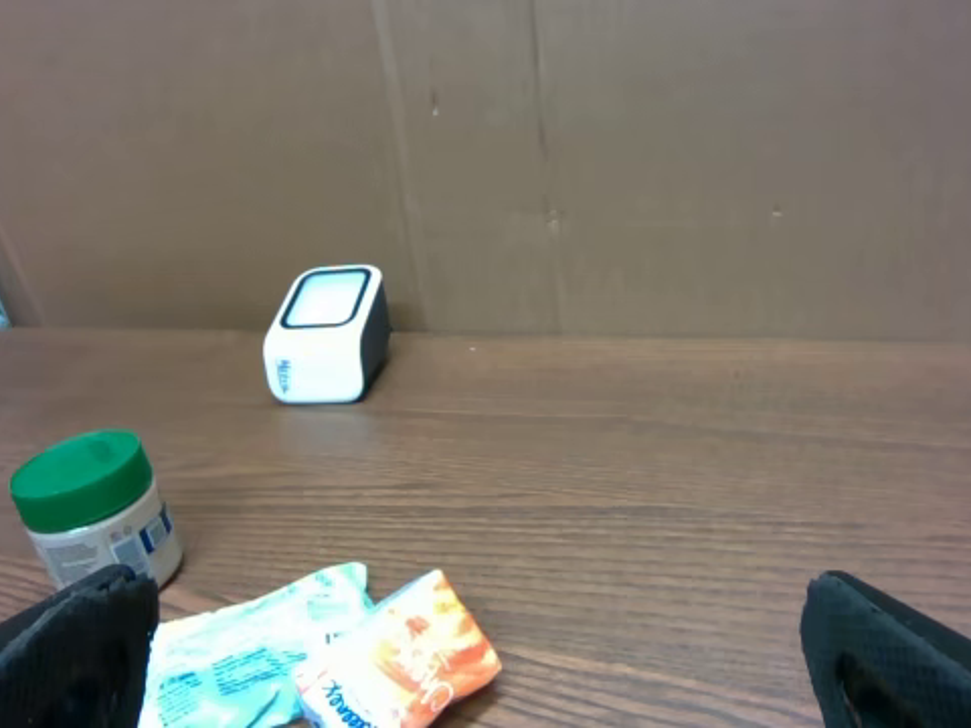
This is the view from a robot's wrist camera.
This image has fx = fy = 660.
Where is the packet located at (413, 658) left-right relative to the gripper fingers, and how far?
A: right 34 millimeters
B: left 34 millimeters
B
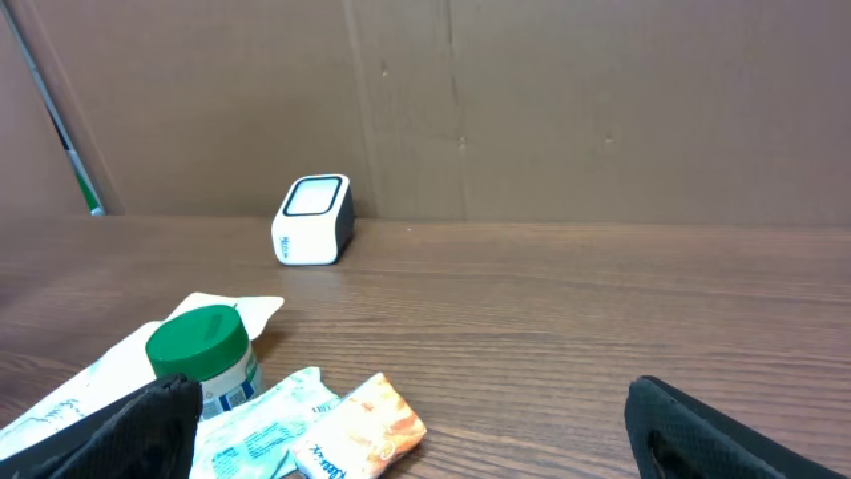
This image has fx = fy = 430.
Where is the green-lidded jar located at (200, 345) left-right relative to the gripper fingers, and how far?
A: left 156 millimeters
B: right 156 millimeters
A
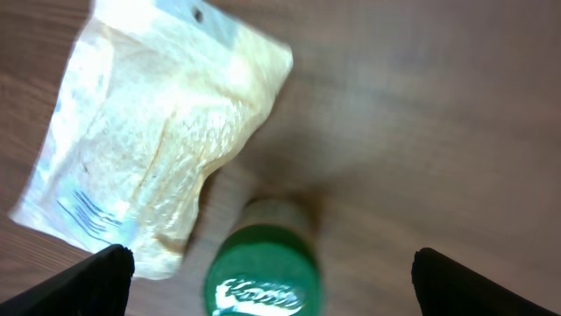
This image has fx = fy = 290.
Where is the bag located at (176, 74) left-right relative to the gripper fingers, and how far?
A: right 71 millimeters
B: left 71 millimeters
B
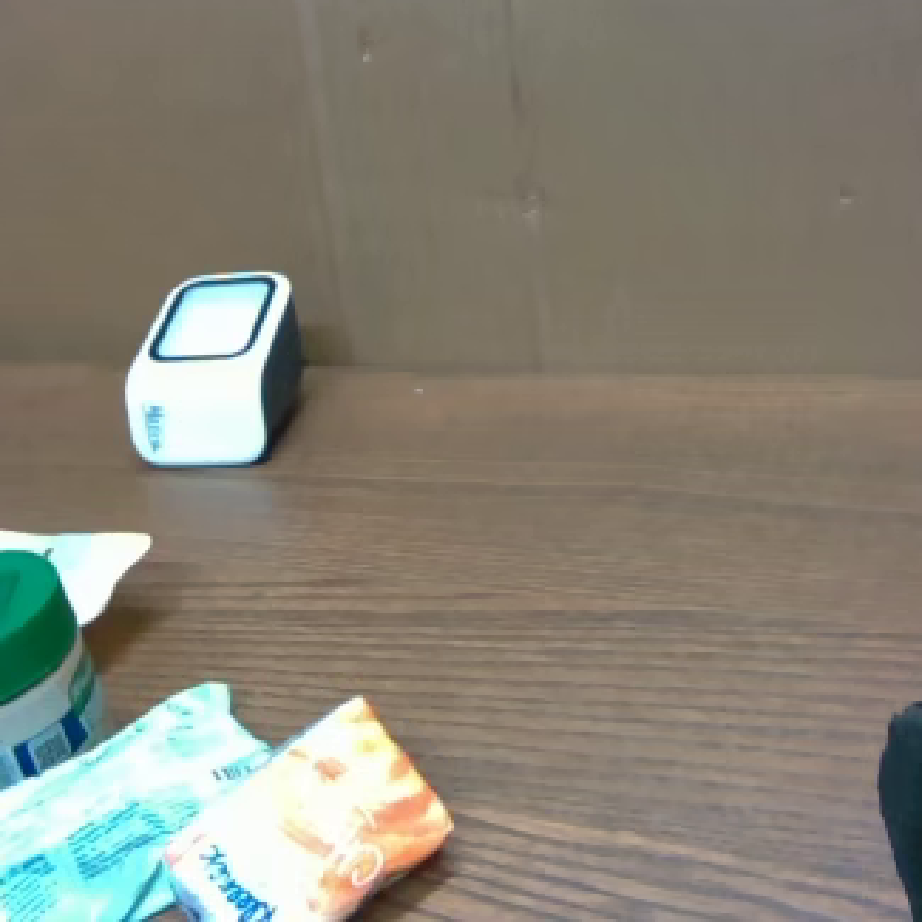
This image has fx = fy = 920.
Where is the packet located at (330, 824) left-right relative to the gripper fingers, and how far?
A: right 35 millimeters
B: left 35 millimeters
B
